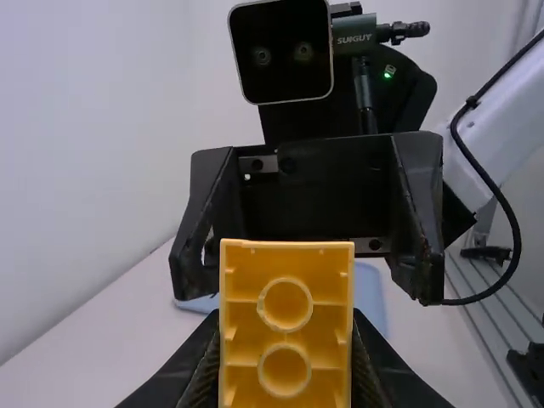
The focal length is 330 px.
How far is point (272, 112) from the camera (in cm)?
16.7
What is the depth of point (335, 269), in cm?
7.9
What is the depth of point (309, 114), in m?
0.170
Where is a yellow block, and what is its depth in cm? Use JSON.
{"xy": [286, 270], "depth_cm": 7.9}
